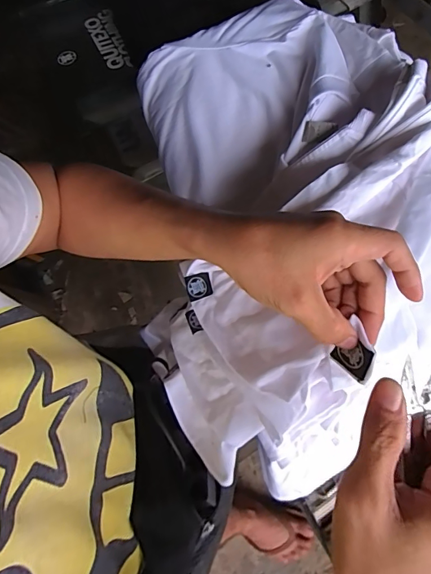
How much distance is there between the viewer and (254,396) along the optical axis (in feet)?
1.20

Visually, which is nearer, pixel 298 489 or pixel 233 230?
pixel 233 230

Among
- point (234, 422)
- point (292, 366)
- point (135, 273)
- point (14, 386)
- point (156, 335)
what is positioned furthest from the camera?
point (135, 273)

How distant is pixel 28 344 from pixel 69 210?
0.378ft

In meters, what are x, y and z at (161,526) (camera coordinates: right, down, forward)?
(-0.044, 0.194, 0.429)

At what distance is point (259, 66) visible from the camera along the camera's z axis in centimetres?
48.6

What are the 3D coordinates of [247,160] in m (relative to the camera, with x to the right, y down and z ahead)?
(0.045, -0.177, 0.497)

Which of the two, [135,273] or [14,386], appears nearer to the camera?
[14,386]

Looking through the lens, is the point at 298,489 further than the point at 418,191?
Yes

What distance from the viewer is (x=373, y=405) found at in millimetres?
251

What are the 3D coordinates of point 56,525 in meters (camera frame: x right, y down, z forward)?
(-0.109, 0.154, 0.349)

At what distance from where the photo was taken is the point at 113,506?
40.9cm

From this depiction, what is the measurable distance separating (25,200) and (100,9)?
26.97 inches

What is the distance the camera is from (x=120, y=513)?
0.41 metres

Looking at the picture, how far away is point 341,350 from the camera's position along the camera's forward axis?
0.951ft

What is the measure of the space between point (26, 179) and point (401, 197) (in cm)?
34.0

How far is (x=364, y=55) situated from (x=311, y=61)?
7.2 cm

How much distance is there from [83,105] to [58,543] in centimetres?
63.8

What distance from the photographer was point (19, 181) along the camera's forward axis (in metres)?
0.31

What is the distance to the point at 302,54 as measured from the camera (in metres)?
0.47

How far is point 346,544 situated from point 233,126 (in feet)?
1.41

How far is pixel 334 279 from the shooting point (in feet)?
0.97

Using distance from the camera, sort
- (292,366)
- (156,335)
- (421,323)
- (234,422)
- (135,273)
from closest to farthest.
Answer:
1. (292,366)
2. (234,422)
3. (421,323)
4. (156,335)
5. (135,273)
